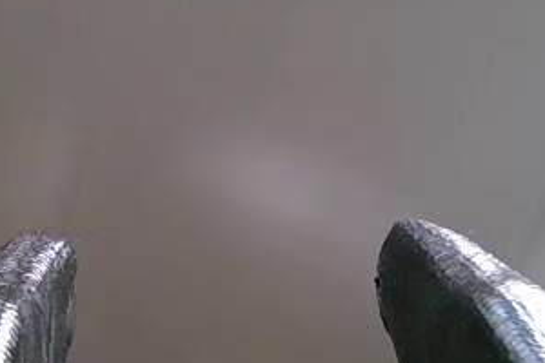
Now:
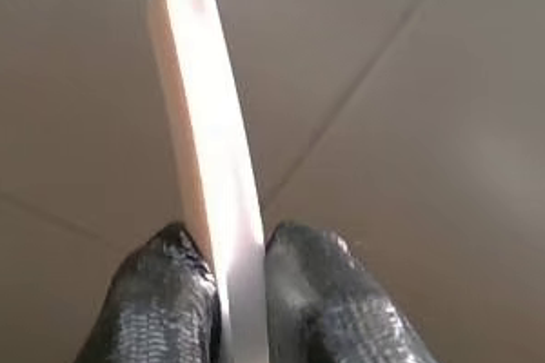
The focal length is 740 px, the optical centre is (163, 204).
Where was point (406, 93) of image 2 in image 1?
out of view
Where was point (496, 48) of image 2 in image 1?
out of view
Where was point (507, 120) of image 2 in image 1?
out of view
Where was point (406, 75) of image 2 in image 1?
out of view
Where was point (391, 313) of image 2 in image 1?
on the gripper
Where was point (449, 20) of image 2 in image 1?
out of view
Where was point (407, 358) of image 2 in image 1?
on the gripper
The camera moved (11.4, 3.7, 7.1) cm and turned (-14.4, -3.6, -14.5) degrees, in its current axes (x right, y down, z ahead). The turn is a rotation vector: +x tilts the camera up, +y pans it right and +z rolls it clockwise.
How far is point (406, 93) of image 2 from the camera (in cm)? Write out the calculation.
In image 1: out of view, so can't triangulate
Depth ≈ 23.8 cm
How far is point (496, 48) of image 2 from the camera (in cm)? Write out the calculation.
In image 1: out of view, so can't triangulate
Depth ≈ 22.4 cm
